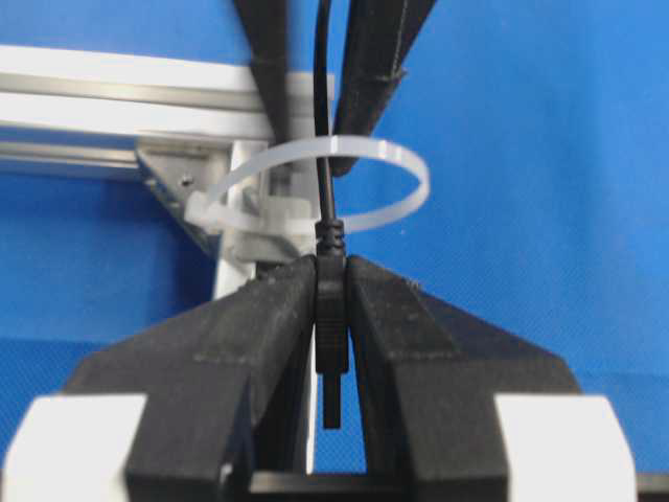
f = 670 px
Point 488,369 appears at a camera distance of 72 mm.
Measured from the camera, the triangular corner bracket located at 172,178 is 196 mm away.
distance from the triangular corner bracket located at 172,178 to point 563,130 is roughly 148 mm
Looking through the camera, point 465,434 is about 64 mm away.
The actual distance between point 488,369 and point 423,135 is close to 179 mm.
In camera coordinates, point 423,135 has a depth of 242 mm.
